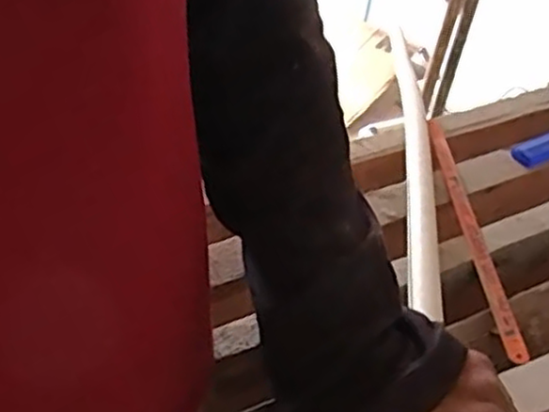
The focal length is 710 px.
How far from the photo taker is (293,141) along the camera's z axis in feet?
1.168

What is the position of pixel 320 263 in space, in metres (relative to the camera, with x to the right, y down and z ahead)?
(0.023, 0.029, 0.359)

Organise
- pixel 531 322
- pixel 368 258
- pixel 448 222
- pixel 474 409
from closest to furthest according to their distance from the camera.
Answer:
1. pixel 474 409
2. pixel 368 258
3. pixel 531 322
4. pixel 448 222

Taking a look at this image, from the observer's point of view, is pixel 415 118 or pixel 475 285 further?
pixel 415 118

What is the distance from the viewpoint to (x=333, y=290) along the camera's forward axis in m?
0.355

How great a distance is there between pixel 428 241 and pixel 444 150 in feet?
0.543

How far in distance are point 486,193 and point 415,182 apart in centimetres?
7.2

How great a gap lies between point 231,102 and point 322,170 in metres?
0.058

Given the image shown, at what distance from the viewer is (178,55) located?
26.7 cm

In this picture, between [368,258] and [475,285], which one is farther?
[475,285]

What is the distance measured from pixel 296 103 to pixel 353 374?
0.443ft

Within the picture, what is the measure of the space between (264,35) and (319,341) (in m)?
0.154

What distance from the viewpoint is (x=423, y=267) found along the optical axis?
1.573ft

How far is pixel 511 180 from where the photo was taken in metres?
0.616

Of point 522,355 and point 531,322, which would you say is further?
point 531,322

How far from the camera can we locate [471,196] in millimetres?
592

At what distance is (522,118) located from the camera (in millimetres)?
737

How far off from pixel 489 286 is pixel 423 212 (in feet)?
0.238

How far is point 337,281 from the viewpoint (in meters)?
0.355

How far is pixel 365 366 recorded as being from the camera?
0.342m

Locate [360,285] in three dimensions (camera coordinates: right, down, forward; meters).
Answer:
(0.042, 0.039, 0.351)

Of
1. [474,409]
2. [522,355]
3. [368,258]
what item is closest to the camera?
[474,409]

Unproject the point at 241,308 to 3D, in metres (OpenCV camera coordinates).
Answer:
(-0.022, 0.066, 0.463)
